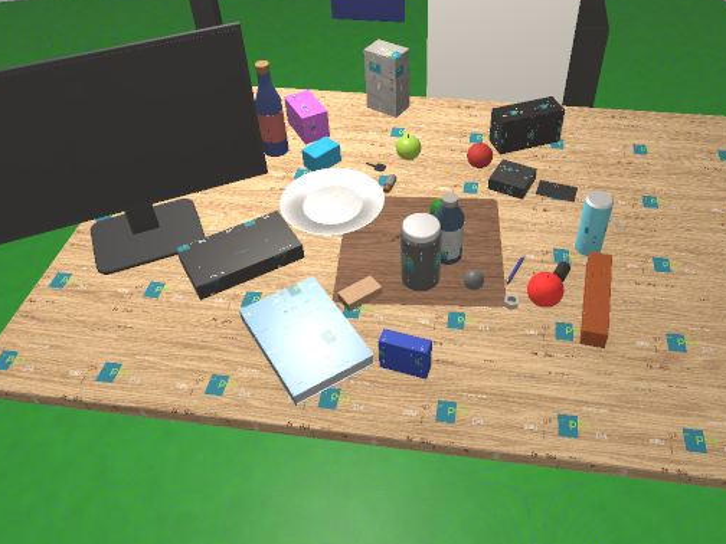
From where this photo was taken, how far away is point [54, 241]? Tell me briefly. -> 2.73 meters or so.
How far off is point [88, 218] from whoever took this picture? Tell me briefly. -> It's about 1.37 meters away.
Judging by depth only, is the can at pixel [594, 222] nearer to the viewer than the plate at pixel [332, 202]? Return a boolean. -> True
Are the camera and the box at pixel [359, 292] more than 2 meters apart? Return a boolean. -> False
